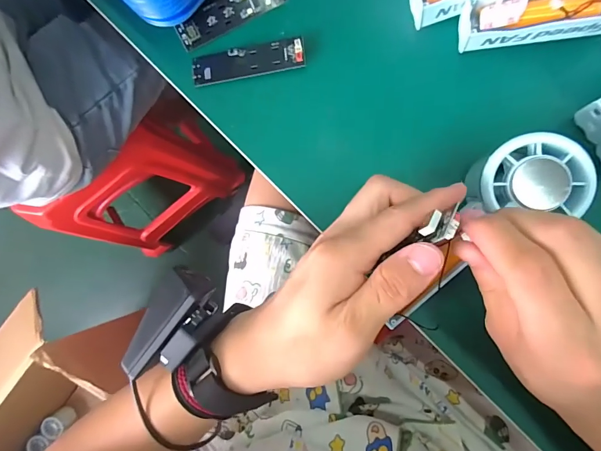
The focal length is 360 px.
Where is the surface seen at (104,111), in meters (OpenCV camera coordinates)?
(-0.286, -0.166, 0.520)

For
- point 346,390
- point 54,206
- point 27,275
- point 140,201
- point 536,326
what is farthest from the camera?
point 27,275

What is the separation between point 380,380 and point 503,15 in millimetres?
350

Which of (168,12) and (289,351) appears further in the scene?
(168,12)

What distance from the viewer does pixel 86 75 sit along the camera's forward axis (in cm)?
49.2

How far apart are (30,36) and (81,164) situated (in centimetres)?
18.2

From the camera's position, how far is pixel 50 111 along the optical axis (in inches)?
18.81

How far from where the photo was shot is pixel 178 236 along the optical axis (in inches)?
41.20

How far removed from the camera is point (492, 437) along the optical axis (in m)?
0.39

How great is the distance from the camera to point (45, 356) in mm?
638

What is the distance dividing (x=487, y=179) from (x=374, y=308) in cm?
10.5

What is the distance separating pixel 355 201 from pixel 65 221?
656 mm

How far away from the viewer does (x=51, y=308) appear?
1.63 metres

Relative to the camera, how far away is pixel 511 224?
0.552ft

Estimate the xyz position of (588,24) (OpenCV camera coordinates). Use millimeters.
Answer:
(184, -128, 227)

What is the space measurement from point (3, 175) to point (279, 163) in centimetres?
39.9

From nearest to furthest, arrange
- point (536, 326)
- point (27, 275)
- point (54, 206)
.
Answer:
point (536, 326)
point (54, 206)
point (27, 275)

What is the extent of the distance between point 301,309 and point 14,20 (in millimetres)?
609

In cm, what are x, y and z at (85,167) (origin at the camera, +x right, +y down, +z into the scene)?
(-32.9, -8.8, 54.3)

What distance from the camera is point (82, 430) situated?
10.59 inches

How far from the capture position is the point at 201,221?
1.05 metres

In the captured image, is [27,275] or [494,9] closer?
[494,9]

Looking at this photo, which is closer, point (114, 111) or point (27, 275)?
point (114, 111)
